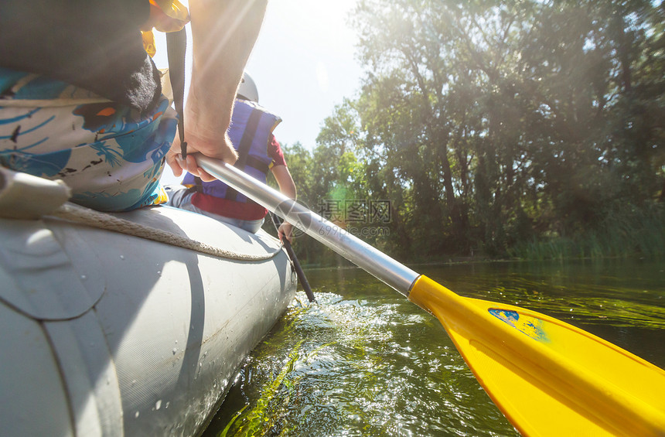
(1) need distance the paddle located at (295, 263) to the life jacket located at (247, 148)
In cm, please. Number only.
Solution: 68
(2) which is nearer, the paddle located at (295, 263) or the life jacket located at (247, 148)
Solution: life jacket
